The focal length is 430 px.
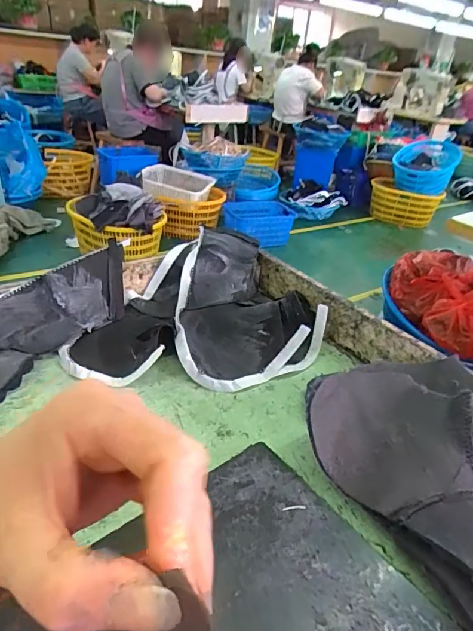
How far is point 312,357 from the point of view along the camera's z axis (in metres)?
0.667

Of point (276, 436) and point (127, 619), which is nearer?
point (127, 619)

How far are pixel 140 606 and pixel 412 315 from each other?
158.5 cm

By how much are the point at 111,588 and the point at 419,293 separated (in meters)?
1.656

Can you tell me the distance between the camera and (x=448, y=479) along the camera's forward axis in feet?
1.435

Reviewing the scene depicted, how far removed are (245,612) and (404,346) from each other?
0.402 m

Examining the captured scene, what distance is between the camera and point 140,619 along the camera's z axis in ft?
0.359

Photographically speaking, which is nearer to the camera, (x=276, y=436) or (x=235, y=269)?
(x=276, y=436)

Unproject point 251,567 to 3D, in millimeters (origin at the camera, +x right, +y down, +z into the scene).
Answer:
(12, 215, 370)

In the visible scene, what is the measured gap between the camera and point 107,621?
108 mm

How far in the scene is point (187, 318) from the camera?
26.63 inches

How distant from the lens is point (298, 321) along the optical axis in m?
0.649

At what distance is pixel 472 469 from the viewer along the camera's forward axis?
444 millimetres

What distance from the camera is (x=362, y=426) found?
48.9cm

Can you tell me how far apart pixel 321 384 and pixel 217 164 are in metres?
2.578

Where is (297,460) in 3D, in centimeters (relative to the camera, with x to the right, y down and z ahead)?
(7.1, 17.0, 51.0)

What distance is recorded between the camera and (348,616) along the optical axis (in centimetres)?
34.6

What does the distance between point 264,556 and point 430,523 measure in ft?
0.513

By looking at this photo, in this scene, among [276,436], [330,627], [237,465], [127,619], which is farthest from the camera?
[276,436]

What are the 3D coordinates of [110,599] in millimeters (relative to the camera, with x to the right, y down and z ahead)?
(-32, 71, 109)

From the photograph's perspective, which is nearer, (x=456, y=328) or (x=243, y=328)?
(x=243, y=328)

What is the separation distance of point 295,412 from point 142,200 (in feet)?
6.434

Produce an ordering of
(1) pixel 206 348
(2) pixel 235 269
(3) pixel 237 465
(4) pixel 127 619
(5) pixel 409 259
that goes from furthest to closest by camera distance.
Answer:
(5) pixel 409 259
(2) pixel 235 269
(1) pixel 206 348
(3) pixel 237 465
(4) pixel 127 619
